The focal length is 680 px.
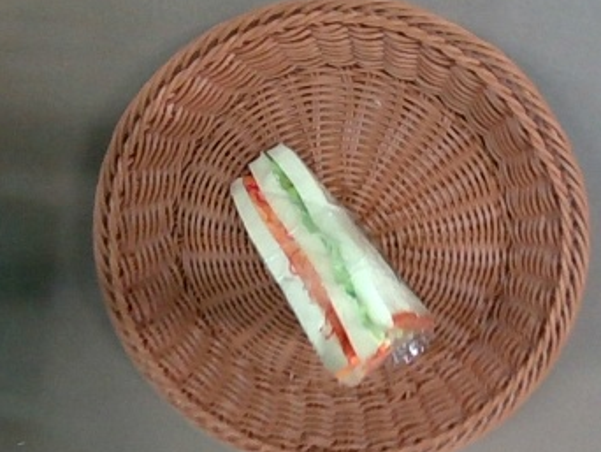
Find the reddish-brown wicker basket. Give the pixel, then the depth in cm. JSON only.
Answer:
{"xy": [512, 222], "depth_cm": 42.9}

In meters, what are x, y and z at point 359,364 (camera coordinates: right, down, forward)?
(0.030, 0.070, 0.337)

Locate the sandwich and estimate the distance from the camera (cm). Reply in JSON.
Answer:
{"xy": [325, 269], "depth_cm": 36.6}

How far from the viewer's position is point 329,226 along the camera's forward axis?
15.06 inches

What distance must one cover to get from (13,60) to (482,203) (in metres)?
0.312

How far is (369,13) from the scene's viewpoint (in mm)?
369

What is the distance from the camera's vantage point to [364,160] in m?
0.429

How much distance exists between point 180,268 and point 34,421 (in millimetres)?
184

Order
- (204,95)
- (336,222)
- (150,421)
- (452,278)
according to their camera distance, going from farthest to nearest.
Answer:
(150,421) → (452,278) → (204,95) → (336,222)

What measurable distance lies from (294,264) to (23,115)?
0.219 metres

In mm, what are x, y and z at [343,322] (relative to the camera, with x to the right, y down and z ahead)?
(22, 50, 348)

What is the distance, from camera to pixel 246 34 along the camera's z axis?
0.380m

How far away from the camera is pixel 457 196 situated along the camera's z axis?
1.401 ft

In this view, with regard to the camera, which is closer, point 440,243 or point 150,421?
point 440,243

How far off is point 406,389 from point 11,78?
0.331 metres

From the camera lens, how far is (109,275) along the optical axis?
429 millimetres

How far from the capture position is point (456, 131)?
16.68 inches

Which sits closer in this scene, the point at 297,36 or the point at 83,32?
the point at 297,36

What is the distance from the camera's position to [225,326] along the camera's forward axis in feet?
1.546
